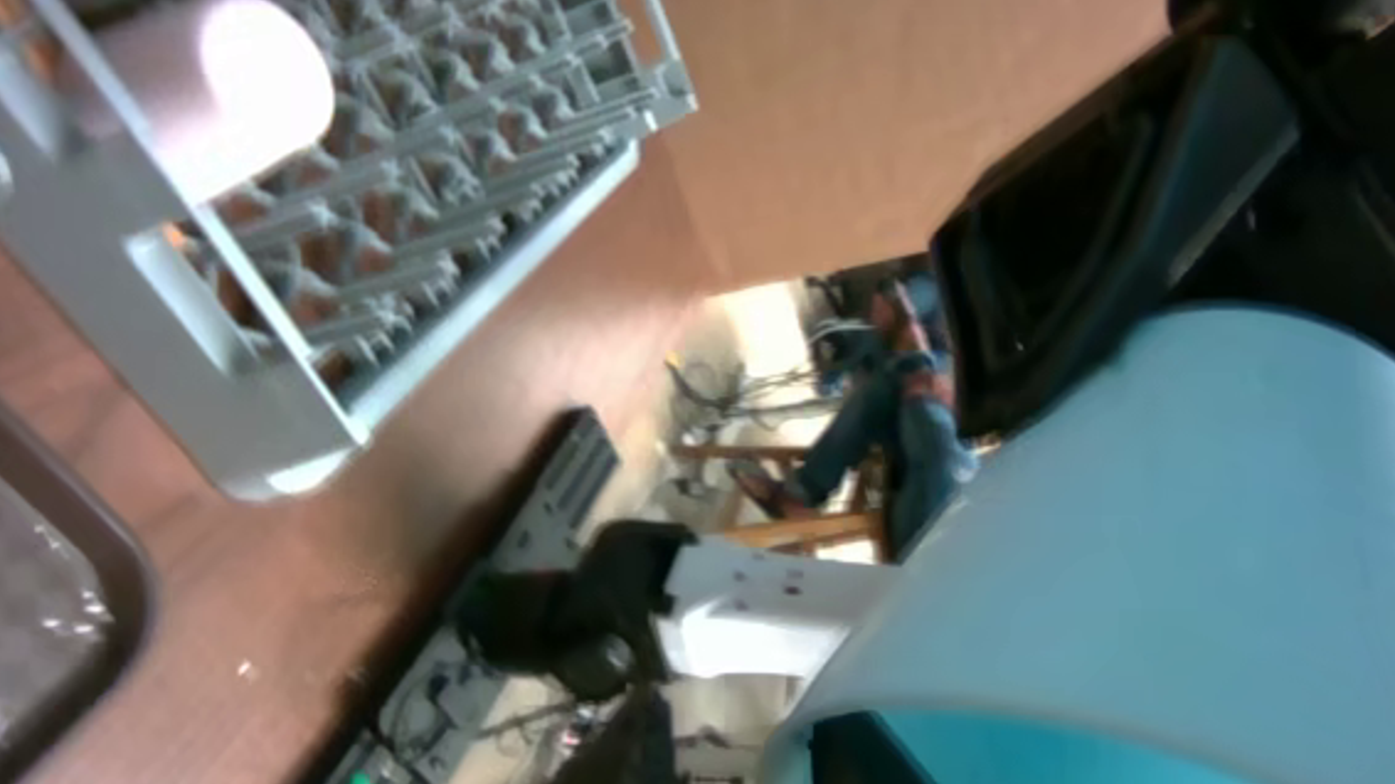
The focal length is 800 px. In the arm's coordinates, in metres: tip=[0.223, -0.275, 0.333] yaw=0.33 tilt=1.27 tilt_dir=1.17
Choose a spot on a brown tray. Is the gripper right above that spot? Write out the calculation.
Brown tray: at (43, 570)
Spot straight below the gripper: left of the picture
Gap right in the picture ≈ 0.081 m
Gap up in the picture ≈ 0.052 m
Picture right, in the arm's axes = (cos(yaw), sin(yaw)) = (cos(0.33), sin(0.33)) = (0.946, 0.324)
Picture up, in the arm's axes = (-sin(yaw), cos(yaw)) = (-0.324, 0.946)
Move = gap right × picture right + gap up × picture up = 0.081 × (0.946, 0.324) + 0.052 × (-0.324, 0.946) = (0.060, 0.075) m
Goal = tip + move = (0.223, -0.275) + (0.060, 0.075) = (0.283, -0.200) m
Length of the move = √(0.060² + 0.075²) = 0.096 m
Lined up (within 0.02 m)? 0.096 ≥ 0.02, so no
